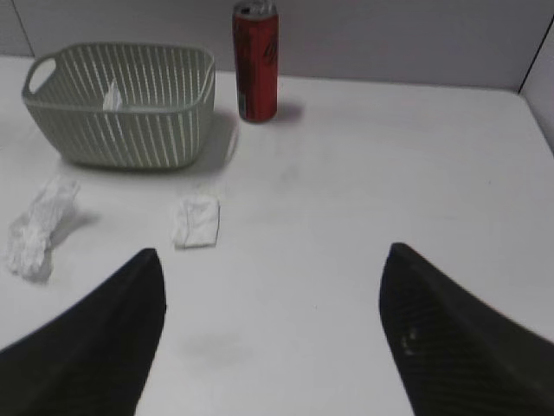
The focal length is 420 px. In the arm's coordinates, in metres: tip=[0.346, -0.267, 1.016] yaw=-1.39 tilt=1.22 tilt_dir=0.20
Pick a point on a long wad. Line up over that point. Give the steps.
Long wad: at (36, 230)
Spot straight below the gripper: below the image
Error right in the image ≈ -0.246 m
Error up in the image ≈ 0.218 m
Image right, in the arm's axes = (cos(yaw), sin(yaw)) = (cos(-1.39), sin(-1.39)) = (0.180, -0.984)
Image up, in the arm's axes = (-sin(yaw), cos(yaw)) = (0.984, 0.180)
Move = error right × image right + error up × image up = -0.246 × (0.180, -0.984) + 0.218 × (0.984, 0.180) = (0.170, 0.281) m
New position = tip + move = (0.346, -0.267) + (0.170, 0.281) = (0.516, 0.014) m
Length of the move = √(0.170² + 0.281²) = 0.328 m
Lined up before moving (within 0.02 m)? 0.328 ≥ 0.02, so no
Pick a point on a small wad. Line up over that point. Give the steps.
Small wad: at (195, 222)
Spot straight below the gripper: below the image
Error right in the image ≈ -0.094 m
Error up in the image ≈ 0.239 m
Image right, in the arm's axes = (cos(yaw), sin(yaw)) = (cos(-1.39), sin(-1.39)) = (0.180, -0.984)
Image up, in the arm's axes = (-sin(yaw), cos(yaw)) = (0.984, 0.180)
Move = error right × image right + error up × image up = -0.094 × (0.180, -0.984) + 0.239 × (0.984, 0.180) = (0.218, 0.136) m
New position = tip + move = (0.346, -0.267) + (0.218, 0.136) = (0.564, -0.131) m
Length of the move = √(0.218² + 0.136²) = 0.257 m
Lined up before moving (within 0.02 m)? 0.257 ≥ 0.02, so no
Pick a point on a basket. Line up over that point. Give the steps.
Basket: at (131, 131)
Spot straight below the gripper: below the image
Error right in the image ≈ -0.159 m
Error up in the image ≈ 0.314 m
Image right, in the arm's axes = (cos(yaw), sin(yaw)) = (cos(-1.39), sin(-1.39)) = (0.180, -0.984)
Image up, in the arm's axes = (-sin(yaw), cos(yaw)) = (0.984, 0.180)
Move = error right × image right + error up × image up = -0.159 × (0.180, -0.984) + 0.314 × (0.984, 0.180) = (0.280, 0.213) m
New position = tip + move = (0.346, -0.267) + (0.280, 0.213) = (0.626, -0.054) m
Length of the move = √(0.280² + 0.213²) = 0.352 m
Lined up before moving (within 0.02 m)? 0.352 ≥ 0.02, so no
